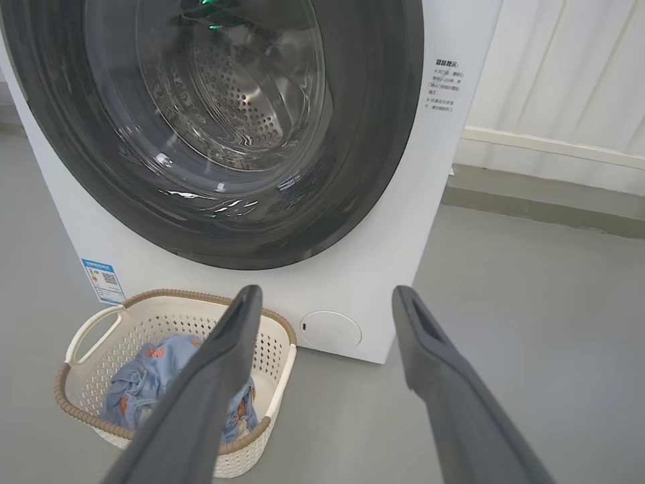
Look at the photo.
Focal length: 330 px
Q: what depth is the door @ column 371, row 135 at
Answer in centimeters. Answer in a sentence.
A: Looking through the camera, the door @ column 371, row 135 is about 31.6 cm away.
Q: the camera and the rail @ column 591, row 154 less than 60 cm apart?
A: Nope.
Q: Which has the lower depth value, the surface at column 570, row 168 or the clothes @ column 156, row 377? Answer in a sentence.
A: The surface at column 570, row 168 and the clothes @ column 156, row 377 differ in depth, and the closer of them is the clothes @ column 156, row 377.
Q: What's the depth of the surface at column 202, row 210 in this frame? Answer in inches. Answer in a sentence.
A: From the viewpoint of this photo, the surface at column 202, row 210 is 16.8 in away.
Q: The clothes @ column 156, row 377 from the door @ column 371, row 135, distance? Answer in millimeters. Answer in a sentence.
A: The distance of the clothes @ column 156, row 377 from the door @ column 371, row 135 is about 419 mm.
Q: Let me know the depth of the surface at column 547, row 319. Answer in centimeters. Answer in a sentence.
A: The z-distance from the camera to the surface at column 547, row 319 is 73.1 cm.
